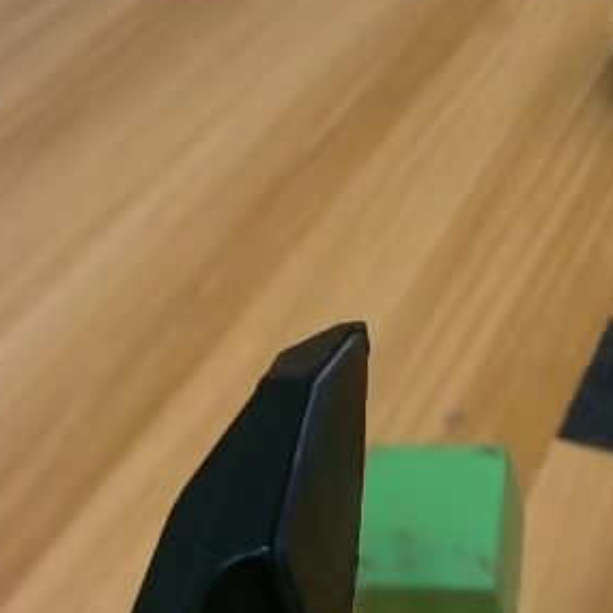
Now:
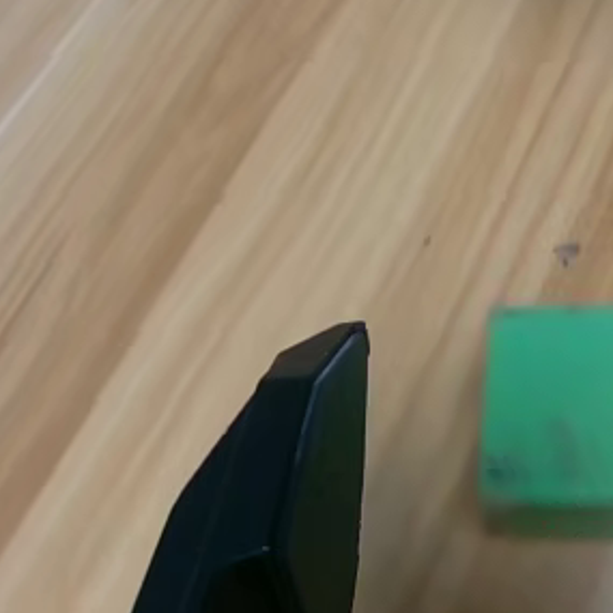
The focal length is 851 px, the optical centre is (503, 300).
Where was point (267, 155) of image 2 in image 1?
[233, 343]
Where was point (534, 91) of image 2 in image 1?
[442, 301]
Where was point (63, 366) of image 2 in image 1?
[46, 497]
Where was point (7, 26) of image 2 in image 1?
[53, 245]
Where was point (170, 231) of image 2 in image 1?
[149, 397]
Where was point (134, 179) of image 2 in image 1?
[128, 358]
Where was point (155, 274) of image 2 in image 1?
[131, 429]
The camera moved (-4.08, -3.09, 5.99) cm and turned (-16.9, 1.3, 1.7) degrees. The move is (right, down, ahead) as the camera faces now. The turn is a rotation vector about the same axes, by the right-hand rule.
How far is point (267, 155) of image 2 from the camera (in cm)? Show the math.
Match in image 1: (233, 343)
Lens distortion: small
With the camera's turn undone = (233, 343) rotated by (16.9, -1.3, -1.7) degrees = (201, 96)
Parallax in x = 201 − 267 = -66 px
Pixels from centre = 201 − 503 = -302 px
Depth = (focal length × move right − pixels from centre × move ahead) ÷ parallax = (851 × (-4.08) − (-302) × 5.99) ÷ (-66) = (-3472.08 − (-1808.98)) ÷ (-66) = -1663.1 ÷ (-66) = 25.2 cm
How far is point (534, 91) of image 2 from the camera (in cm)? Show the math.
Match in image 1: (442, 301)
Lens distortion: small
With the camera's turn undone = (442, 301) rotated by (16.9, -1.3, -1.7) degrees = (415, 45)
Parallax in x = 415 − 534 = -119 px
Pixels from centre = 415 − 503 = -88 px
Depth = (focal length × move right − pixels from centre × move ahead) ÷ parallax = (851 × (-4.08) − (-88) × 5.99) ÷ (-119) = (-3472.08 − (-527.12)) ÷ (-119) = -2944.96 ÷ (-119) = 24.7 cm
